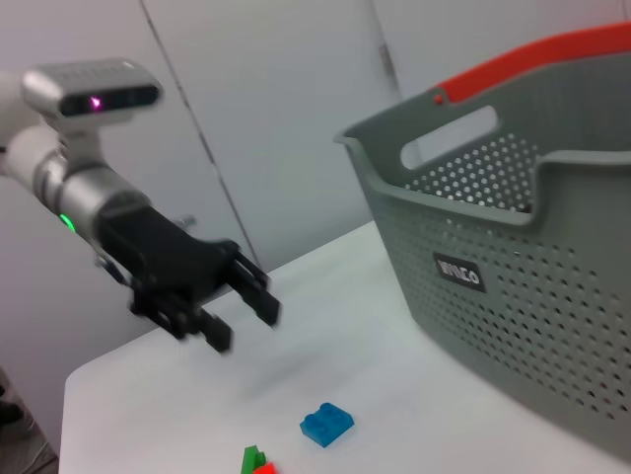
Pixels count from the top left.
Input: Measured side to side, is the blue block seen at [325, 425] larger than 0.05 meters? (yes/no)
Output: no
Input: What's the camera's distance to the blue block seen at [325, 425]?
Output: ~47.7 centimeters
